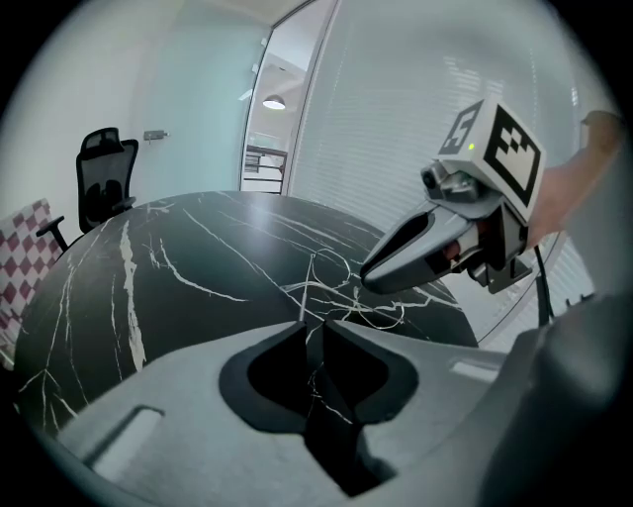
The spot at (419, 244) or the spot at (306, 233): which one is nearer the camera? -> The spot at (419, 244).
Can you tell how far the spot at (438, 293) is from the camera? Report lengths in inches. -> 9.4 inches.
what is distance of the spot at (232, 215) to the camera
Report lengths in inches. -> 12.9 inches.
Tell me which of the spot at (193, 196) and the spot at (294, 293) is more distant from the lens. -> The spot at (193, 196).
